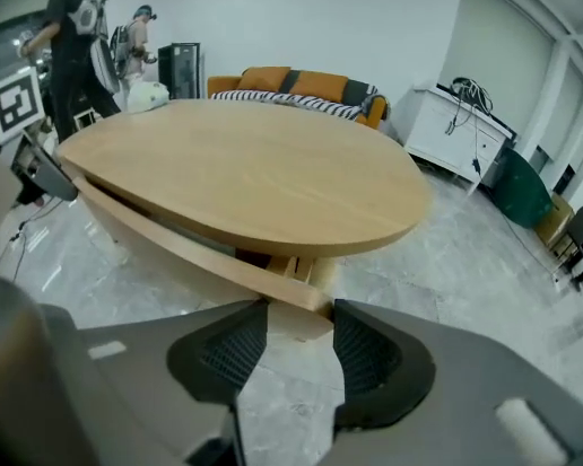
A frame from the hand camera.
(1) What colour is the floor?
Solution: Light grey
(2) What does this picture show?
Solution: A gripper is holding the edge of an open drawer on a light wooden table in a room, with a couch, a cabinet and people in the background.
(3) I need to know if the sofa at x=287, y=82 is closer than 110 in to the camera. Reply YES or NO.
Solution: YES
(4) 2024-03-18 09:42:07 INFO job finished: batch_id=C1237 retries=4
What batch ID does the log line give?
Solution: C1237
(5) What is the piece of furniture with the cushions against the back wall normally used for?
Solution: Sitting or lounging on
